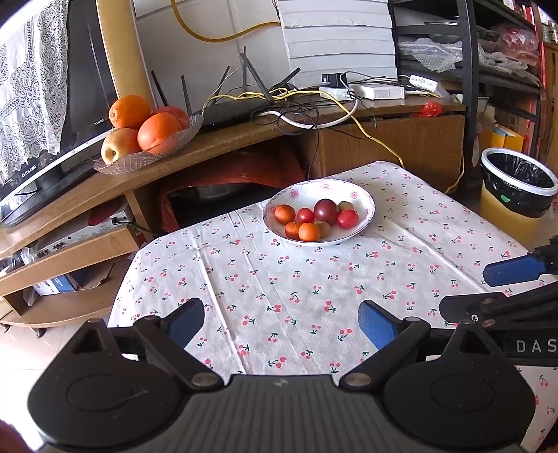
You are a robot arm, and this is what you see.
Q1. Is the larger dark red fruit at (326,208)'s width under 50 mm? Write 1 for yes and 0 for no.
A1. 1

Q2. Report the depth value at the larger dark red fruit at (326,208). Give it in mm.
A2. 380 mm.

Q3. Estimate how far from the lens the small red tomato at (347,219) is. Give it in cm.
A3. 37.2 cm.

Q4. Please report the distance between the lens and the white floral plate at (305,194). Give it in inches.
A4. 18.2 in.

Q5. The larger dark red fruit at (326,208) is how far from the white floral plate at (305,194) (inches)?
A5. 3.7 in.

